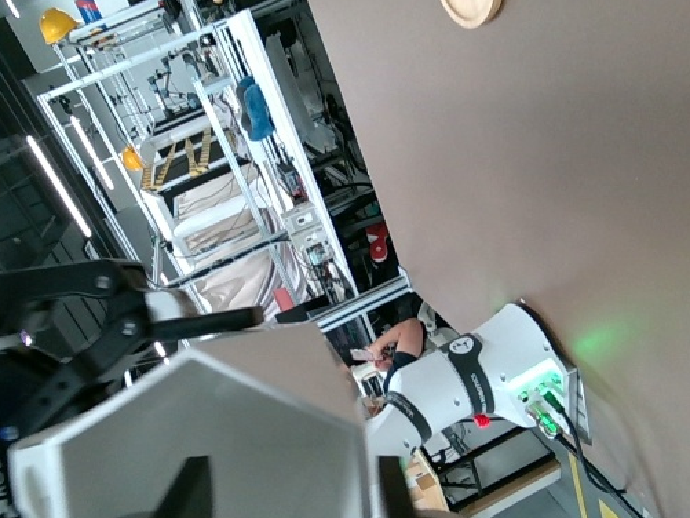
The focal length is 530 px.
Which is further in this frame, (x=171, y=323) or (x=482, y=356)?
(x=482, y=356)

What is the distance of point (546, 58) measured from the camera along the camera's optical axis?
56.4 centimetres

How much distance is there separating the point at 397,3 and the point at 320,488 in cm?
83.0

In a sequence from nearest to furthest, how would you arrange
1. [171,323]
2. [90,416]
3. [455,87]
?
[90,416] < [171,323] < [455,87]

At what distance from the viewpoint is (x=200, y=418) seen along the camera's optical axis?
166 millimetres

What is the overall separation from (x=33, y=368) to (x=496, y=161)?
2.161 ft

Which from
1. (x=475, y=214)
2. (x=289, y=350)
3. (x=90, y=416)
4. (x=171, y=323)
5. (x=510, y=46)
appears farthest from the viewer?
(x=475, y=214)

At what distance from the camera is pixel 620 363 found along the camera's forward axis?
67.1 cm

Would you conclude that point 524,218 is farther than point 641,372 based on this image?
Yes

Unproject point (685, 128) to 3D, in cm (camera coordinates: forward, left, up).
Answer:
(43.6, -27.0, 10.3)

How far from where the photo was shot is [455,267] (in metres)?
1.130

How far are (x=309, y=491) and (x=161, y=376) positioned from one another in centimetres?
5.9

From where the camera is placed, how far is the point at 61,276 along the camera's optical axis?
0.246 m

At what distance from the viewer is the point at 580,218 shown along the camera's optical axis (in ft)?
2.043

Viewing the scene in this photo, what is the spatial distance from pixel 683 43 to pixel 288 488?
42.8cm

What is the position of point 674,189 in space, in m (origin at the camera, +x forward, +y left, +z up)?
(0.474, -0.286, 0.060)

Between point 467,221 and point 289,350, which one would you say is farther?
point 467,221

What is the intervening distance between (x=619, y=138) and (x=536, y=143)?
13.8 cm

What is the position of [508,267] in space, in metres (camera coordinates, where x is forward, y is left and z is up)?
(0.871, -0.264, -0.015)

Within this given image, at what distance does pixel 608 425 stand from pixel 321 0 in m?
1.023

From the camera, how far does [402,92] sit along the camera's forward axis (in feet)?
3.235

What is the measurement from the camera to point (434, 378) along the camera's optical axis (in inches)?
33.32

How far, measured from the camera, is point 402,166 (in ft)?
3.829
